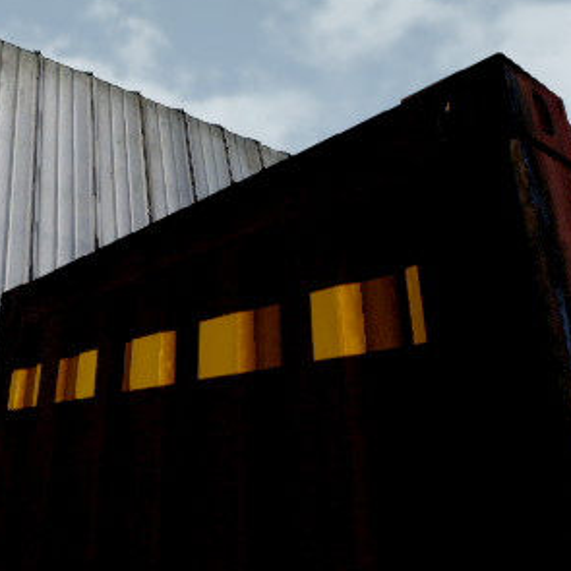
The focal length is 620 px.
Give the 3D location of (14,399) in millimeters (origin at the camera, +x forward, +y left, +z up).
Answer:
(2687, 1148, -454)

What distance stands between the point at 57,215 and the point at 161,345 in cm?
1184

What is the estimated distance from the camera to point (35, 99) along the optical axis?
44.6 feet

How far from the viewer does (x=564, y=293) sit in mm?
1137

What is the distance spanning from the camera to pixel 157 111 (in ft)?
53.9

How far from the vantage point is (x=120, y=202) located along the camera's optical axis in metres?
14.2

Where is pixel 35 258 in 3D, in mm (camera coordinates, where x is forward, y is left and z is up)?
(11946, 4887, 606)

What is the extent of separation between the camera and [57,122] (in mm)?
13775

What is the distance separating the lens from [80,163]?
13795 millimetres

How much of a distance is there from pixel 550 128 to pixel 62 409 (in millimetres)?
1946

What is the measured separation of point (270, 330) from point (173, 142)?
1557 centimetres

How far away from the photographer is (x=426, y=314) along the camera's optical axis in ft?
4.25

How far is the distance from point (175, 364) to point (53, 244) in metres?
11.5

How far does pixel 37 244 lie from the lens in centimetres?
1222

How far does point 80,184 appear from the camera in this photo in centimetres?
1355

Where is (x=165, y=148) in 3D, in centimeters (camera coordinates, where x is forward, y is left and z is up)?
(1606, 323, 376)
